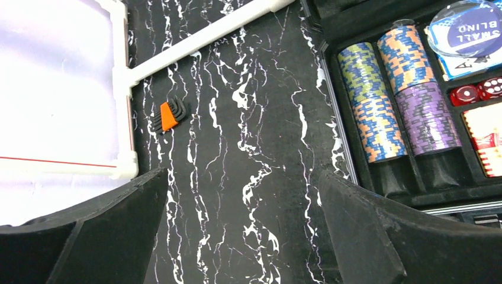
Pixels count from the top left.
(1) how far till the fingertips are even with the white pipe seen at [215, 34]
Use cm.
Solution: 33.2
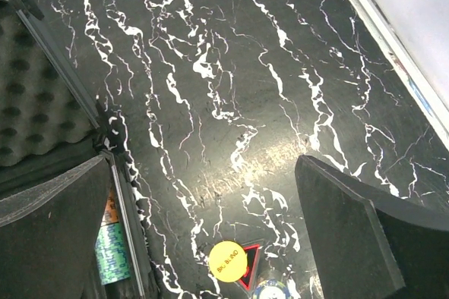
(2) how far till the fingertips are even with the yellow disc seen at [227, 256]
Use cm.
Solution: 5.0
